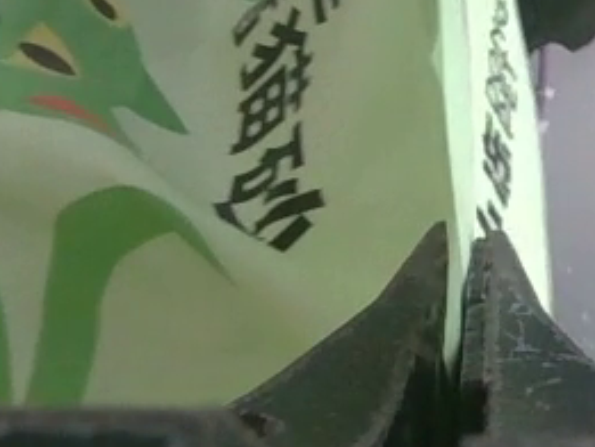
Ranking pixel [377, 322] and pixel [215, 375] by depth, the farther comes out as pixel [215, 375].
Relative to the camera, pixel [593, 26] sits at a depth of 21.8 inches.
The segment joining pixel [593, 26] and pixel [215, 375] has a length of 16.9 inches.
